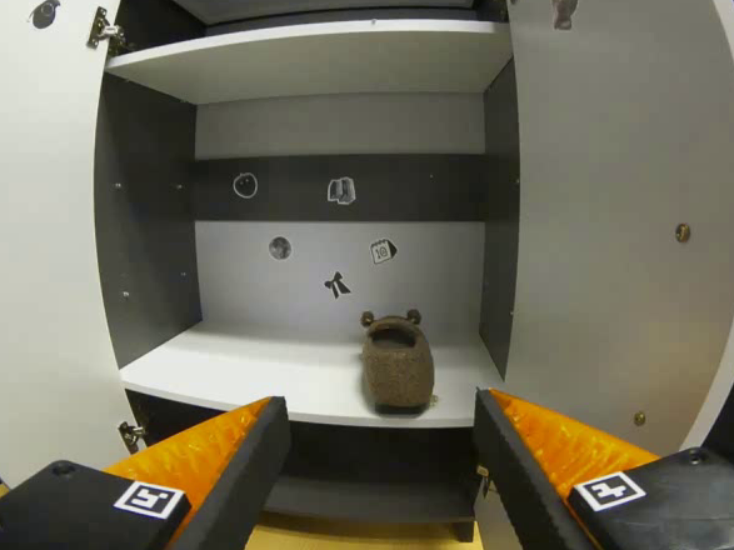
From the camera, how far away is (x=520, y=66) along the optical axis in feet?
0.965

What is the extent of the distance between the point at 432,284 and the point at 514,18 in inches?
18.81

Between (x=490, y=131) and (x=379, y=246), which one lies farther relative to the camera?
(x=379, y=246)

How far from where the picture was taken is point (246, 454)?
0.107m

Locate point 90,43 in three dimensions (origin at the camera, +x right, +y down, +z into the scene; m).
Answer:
(-0.312, -0.274, 0.291)

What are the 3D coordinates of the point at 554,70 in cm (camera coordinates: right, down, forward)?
(13.5, -15.9, 22.6)

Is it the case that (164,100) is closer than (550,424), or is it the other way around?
(550,424)

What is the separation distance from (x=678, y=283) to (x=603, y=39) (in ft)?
0.483

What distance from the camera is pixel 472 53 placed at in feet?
1.218

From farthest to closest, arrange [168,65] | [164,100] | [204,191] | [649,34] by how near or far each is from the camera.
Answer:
1. [204,191]
2. [164,100]
3. [168,65]
4. [649,34]

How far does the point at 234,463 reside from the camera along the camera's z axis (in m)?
0.101

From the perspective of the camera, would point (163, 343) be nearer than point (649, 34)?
No

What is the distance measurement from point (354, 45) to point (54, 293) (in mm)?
435

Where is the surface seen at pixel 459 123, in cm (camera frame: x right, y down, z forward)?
(15.3, -27.8, 59.8)

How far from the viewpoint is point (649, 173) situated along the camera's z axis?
14.0 centimetres

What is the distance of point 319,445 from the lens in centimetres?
61.3

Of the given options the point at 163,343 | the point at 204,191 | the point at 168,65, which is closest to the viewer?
the point at 168,65

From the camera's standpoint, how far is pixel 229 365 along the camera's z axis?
1.730 ft

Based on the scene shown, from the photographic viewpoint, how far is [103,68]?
33.1cm

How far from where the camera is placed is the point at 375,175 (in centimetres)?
63.2

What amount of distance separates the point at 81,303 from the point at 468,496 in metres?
0.557

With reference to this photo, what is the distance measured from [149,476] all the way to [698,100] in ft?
0.740

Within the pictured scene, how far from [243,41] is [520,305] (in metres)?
0.397
